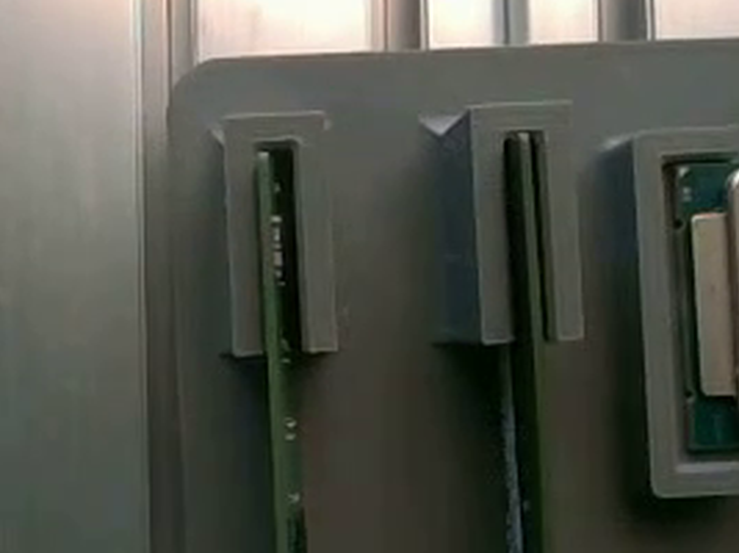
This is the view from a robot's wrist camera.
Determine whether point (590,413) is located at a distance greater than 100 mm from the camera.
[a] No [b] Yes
b
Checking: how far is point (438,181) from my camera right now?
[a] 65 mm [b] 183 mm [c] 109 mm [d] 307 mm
b
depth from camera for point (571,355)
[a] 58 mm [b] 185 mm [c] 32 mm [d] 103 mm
b
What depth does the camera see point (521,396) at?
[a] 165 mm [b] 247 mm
a
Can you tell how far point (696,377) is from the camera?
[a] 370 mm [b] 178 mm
b
